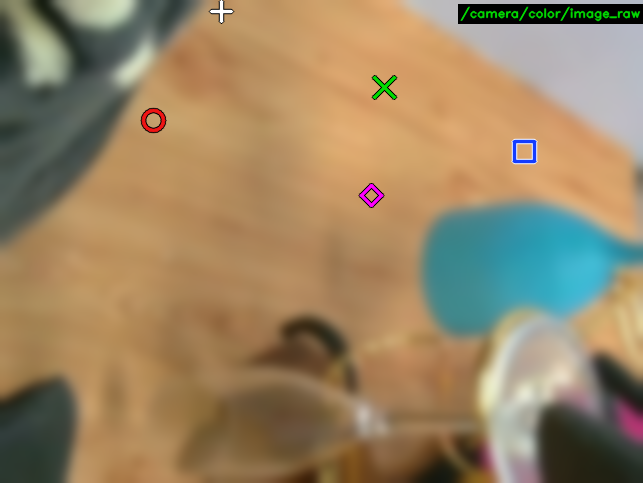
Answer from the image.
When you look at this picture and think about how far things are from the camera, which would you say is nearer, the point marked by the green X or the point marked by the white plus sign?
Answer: The point marked by the white plus sign is nearer the lens.
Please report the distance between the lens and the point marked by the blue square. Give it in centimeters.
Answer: Approximately 85.8 cm.
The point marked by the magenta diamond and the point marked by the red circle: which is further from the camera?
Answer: It would be the point marked by the magenta diamond.
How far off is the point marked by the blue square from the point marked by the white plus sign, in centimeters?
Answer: Around 39.5 cm, point to point.
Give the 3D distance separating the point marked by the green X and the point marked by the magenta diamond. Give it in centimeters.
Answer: Roughly 10.4 cm.
